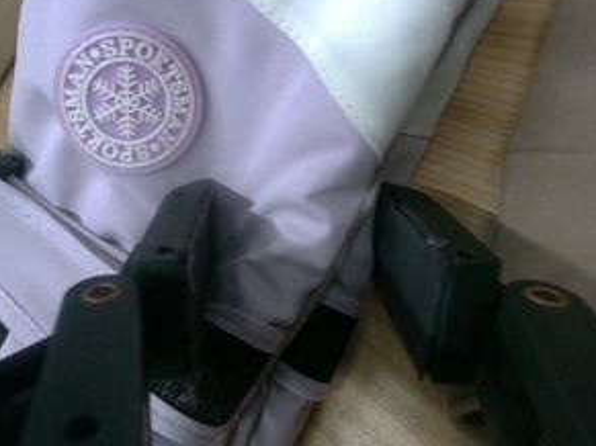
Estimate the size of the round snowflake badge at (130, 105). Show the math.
Real size ≈ 3.2 cm
Opposite edges: (130, 25), (130, 170)
Size in pixels = 170 - 25 = 145 px
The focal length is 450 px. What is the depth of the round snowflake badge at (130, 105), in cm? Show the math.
Distance = focal length × real size / size in pixels = 450 × 3.2 / 145 = 9.9 cm
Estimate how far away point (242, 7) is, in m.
0.091
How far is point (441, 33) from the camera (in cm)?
8.3
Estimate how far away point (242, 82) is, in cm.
9.4
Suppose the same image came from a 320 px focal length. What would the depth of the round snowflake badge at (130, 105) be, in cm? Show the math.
Distance = focal length × real size / size in pixels = 320 × 3.2 / 145 = 7.1 cm
